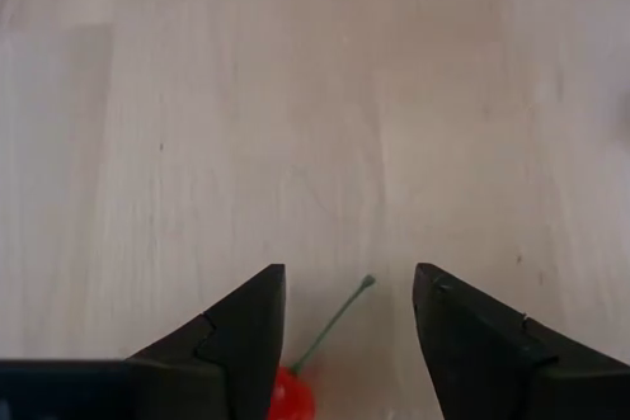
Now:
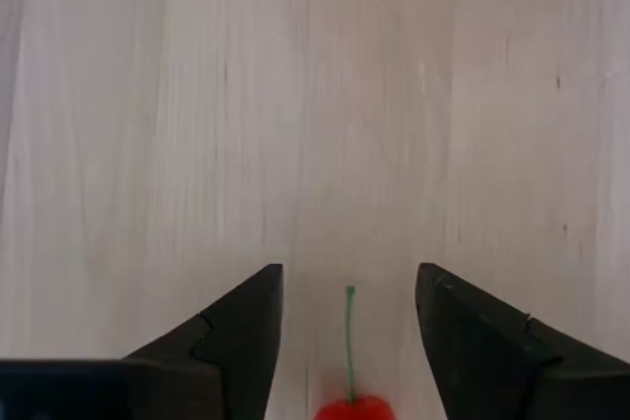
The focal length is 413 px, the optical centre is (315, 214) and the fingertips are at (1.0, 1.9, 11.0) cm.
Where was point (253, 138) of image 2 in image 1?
[187, 203]
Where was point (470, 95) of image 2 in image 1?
[400, 142]
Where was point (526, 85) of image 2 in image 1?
[454, 124]
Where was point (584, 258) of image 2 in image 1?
[547, 284]
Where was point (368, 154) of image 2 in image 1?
[303, 207]
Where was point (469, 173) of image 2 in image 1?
[408, 216]
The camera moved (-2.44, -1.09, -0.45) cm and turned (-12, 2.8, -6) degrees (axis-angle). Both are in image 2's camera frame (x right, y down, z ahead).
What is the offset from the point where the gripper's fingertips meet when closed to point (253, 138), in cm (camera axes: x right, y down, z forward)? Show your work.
Match in image 1: (187, 203)
Lens distortion: small
Corrected for the turn = (187, 203) rotated by (12, -2.8, 6) degrees = (167, 99)
Disparity in x = 167 - 253 = -86 px
Pixels from centre = 167 - 315 = -148 px
Depth = (focal length * move right - pixels from centre * move ahead) / disparity = (413 * (-2.44) - (-148) * (-0.45)) / (-86) = (-1007.72 - 66.6) / (-86) = -1074.32 / (-86) = 12.5 cm
Right of the camera = (x - centre x) * depth / focal length = (253 - 315) * 12.5 / 413 = -1.9 cm
Down from the camera = (y - centre y) * depth / focal length = (138 - 214) * 12.5 / 413 = -2.3 cm
Offset = (right, down, depth) - fingertips = (-1.9, -2.3, 12.5) - (1.0, 1.9, 11.0) = (-2.9, -4.2, 1.5) cm
Between the fingers? no
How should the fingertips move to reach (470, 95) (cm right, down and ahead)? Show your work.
Match in image 1: (400, 142)
Lens distortion: small
Corrected for the turn = (400, 142) rotated by (12, -2.8, 6) degrees = (396, 58)
Disparity in x = 396 - 470 = -74 px
Pixels from centre = 396 - 315 = 81 px
Depth = (focal length * move right - pixels from centre * move ahead) / disparity = (413 * (-2.44) - 81 * (-0.45)) / (-74) = (-1007.72 - (-36.45)) / (-74) = -971.27 / (-74) = 13.1 cm
Right of the camera = (x - centre x) * depth / focal length = (470 - 315) * 13.1 / 413 = 4.9 cm
Down from the camera = (y - centre y) * depth / focal length = (95 - 214) * 13.1 / 413 = -3.8 cm
Offset = (right, down, depth) - fingertips = (4.9, -3.8, 13.1) - (1.0, 1.9, 11.0) = (3.9, -5.7, 2.1) cm
Between the fingers? no
